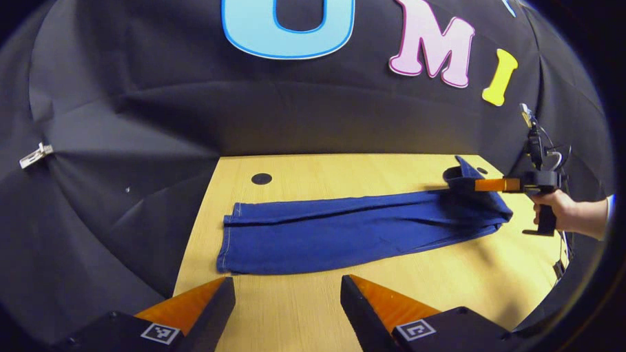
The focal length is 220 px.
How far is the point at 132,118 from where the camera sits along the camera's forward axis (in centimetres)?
39.4

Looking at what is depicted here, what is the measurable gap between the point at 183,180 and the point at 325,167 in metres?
0.437

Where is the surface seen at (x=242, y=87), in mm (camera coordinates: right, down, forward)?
(-157, -234, 450)

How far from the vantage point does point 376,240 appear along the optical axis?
402 millimetres

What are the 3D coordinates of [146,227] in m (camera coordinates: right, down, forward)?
(-0.492, 0.174, 0.502)

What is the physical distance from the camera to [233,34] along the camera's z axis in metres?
0.341

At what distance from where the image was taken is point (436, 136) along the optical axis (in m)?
0.691

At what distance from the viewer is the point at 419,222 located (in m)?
0.452

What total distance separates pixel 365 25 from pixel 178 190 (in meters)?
0.731

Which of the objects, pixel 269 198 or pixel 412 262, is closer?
pixel 412 262

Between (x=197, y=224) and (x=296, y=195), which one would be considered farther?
(x=296, y=195)

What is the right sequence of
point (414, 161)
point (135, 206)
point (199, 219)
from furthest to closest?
point (414, 161), point (135, 206), point (199, 219)

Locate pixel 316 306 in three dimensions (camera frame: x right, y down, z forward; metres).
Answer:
(0.012, 0.217, 0.274)

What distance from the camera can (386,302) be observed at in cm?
10.3

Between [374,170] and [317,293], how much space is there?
44.6cm

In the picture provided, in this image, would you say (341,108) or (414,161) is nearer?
(341,108)

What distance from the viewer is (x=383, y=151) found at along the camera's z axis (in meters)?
0.705

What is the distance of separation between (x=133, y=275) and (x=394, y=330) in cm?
66.8

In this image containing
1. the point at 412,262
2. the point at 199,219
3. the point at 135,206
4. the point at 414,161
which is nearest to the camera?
the point at 412,262

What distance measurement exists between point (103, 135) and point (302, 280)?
1.907 feet

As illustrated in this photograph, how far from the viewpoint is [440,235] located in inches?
16.30

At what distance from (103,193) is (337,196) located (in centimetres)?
62.5

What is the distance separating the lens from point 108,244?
15.16 inches
